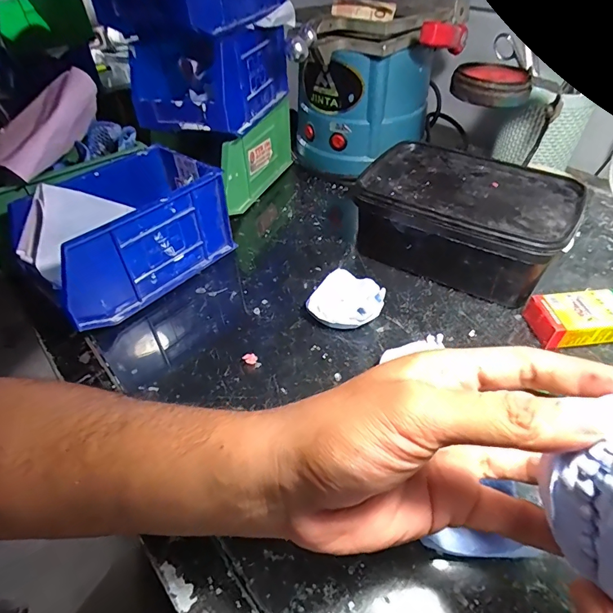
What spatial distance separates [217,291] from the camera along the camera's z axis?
0.378 metres

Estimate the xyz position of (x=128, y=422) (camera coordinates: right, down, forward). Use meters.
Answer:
(-0.086, 0.056, 0.194)

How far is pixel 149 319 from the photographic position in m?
0.366

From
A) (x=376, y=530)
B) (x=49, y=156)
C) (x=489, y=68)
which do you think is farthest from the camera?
(x=489, y=68)

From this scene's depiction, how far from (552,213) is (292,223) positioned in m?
0.252

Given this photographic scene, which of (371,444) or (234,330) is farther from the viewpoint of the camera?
(234,330)

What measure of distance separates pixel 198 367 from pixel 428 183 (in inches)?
10.50

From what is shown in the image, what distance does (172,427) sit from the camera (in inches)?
7.30

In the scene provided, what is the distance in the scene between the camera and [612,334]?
1.022 ft

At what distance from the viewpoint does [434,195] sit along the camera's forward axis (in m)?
0.365

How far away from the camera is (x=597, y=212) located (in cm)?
45.4

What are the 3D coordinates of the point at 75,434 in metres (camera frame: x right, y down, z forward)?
(-0.114, 0.063, 0.199)

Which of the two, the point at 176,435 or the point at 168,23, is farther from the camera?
the point at 168,23

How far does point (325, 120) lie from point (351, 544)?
0.451 metres

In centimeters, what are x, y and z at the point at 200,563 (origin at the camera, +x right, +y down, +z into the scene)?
(-5.9, 14.2, 22.4)

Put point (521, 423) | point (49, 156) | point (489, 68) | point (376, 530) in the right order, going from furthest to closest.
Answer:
point (489, 68)
point (49, 156)
point (376, 530)
point (521, 423)

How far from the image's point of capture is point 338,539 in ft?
0.539

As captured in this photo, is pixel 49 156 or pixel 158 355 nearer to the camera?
pixel 158 355

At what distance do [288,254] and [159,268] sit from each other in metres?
0.129

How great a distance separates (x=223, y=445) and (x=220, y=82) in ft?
1.016

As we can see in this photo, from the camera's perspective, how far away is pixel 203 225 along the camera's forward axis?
1.236 ft

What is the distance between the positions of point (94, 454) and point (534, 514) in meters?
0.196

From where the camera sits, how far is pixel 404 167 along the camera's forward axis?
1.326ft
